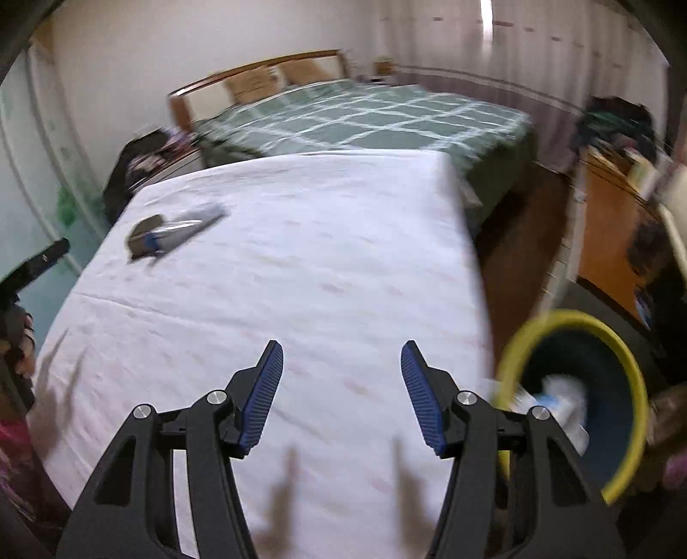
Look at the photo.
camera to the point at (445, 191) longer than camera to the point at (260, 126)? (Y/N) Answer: N
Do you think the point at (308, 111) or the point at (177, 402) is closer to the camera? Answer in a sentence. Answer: For the point at (308, 111) versus the point at (177, 402), closer to the camera is the point at (177, 402).
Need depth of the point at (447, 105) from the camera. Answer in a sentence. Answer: The range from the camera to the point at (447, 105) is 1.34 metres.
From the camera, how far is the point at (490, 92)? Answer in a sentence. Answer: In this image, the depth of the point at (490, 92) is roughly 1.84 metres.
